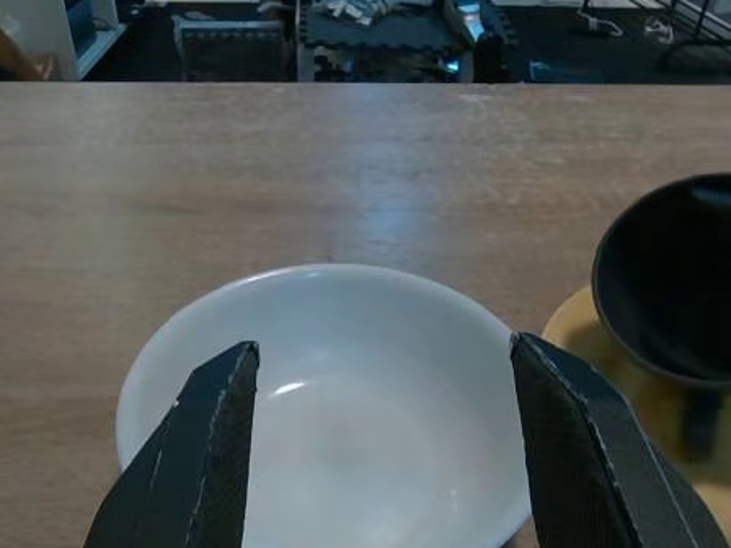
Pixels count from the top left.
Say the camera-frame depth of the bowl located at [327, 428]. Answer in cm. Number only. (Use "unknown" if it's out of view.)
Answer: 25.6
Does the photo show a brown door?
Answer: No.
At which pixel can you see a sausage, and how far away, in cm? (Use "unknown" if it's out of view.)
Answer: unknown
